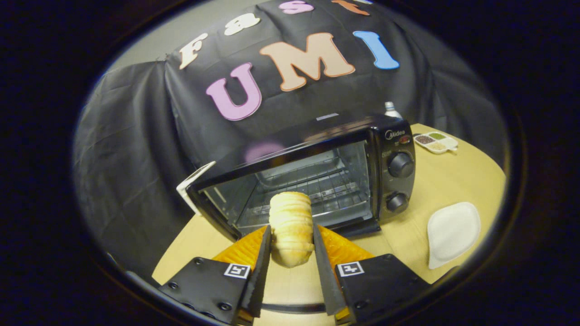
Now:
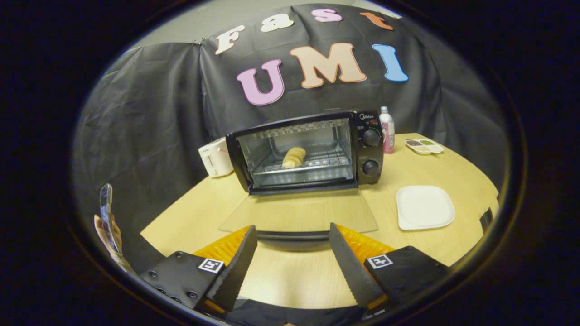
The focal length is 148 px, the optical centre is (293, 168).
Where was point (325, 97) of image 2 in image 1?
[311, 98]
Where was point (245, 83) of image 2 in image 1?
[217, 97]
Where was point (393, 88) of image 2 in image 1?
[385, 77]
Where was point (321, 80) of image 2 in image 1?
[303, 79]
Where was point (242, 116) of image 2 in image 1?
[220, 135]
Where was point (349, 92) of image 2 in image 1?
[338, 88]
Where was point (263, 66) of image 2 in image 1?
[232, 73]
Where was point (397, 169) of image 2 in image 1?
[418, 181]
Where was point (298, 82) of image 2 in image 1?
[276, 85]
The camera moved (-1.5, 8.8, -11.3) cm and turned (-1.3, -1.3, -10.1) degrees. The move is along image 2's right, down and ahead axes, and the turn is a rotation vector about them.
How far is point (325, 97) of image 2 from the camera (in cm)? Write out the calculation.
In image 1: (311, 98)
Lens distortion: too large to triangulate
Depth ≈ 66.4 cm
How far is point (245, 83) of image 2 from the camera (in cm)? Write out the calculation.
In image 1: (217, 97)
Lens distortion: too large to triangulate
Depth ≈ 71.2 cm
